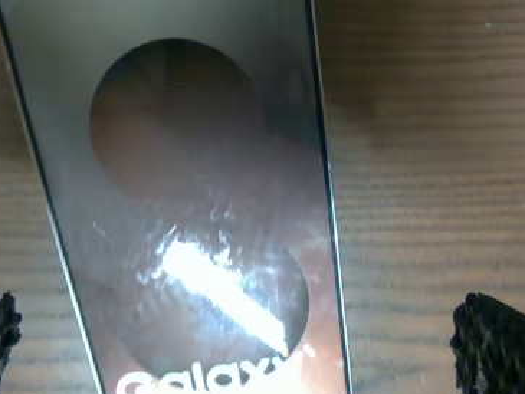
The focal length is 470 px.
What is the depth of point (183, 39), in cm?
11.3
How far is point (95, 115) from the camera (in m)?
0.117
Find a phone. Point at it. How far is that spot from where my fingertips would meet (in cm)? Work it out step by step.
Where the fingertips would meet: pixel (230, 321), depth ≈ 9.5 cm
Phone: pixel (156, 12), depth ≈ 11.2 cm
Forward = object depth - fingertip depth = 11.2 - 9.5 = 1.7 cm
Right of the fingertips ≈ -1.8 cm
Down from the fingertips ≈ -6.8 cm
Distance = √(forward² + right² + down²) = √(1.7² + (-1.8)² + (-6.8)²) = 7.2 cm
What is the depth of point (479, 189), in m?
0.141
